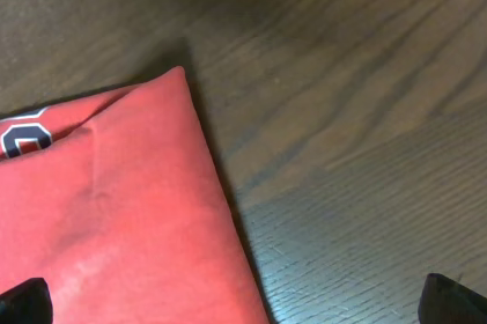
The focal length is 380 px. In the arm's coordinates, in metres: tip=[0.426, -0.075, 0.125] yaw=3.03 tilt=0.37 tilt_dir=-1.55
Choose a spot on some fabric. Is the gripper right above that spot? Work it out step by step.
Fabric: at (95, 213)
Where the gripper would land: (244, 212)
Offset right in the image ≈ -0.078 m
Offset up in the image ≈ 0.004 m
Image right, in the arm's axes = (cos(yaw), sin(yaw)) = (cos(3.03), sin(3.03)) = (-0.994, 0.111)
Image up, in the arm's axes = (-sin(yaw), cos(yaw)) = (-0.111, -0.994)
Move = offset right * image right + offset up * image up = -0.078 * (-0.994, 0.111) + 0.004 * (-0.111, -0.994) = (0.077, -0.013) m
Target = tip + move = (0.426, -0.075) + (0.077, -0.013) = (0.503, -0.088) m
Length of the move = sqrt(0.077^2 + (-0.013)^2) = 0.078 m
Lined up (within 0.02 m)? 0.078 >= 0.02, so no
